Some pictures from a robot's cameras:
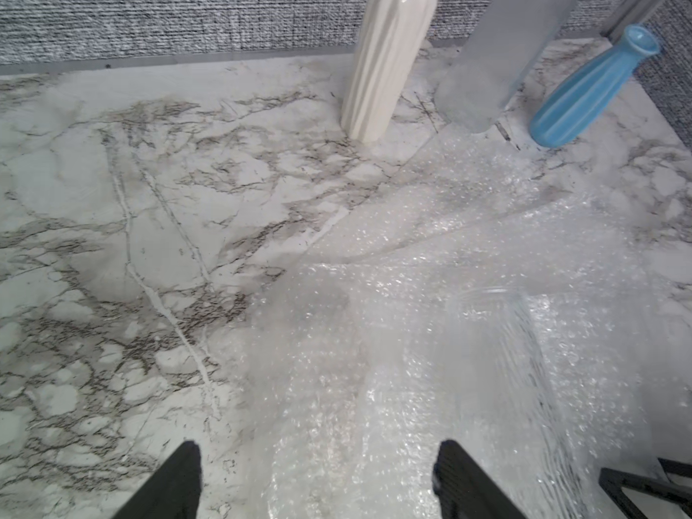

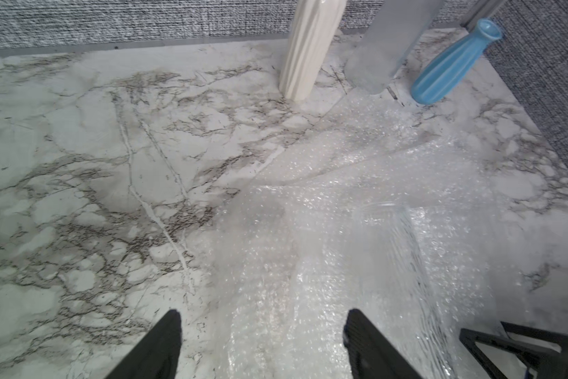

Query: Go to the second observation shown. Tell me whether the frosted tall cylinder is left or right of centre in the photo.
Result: right
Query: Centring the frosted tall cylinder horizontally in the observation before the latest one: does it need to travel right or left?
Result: left
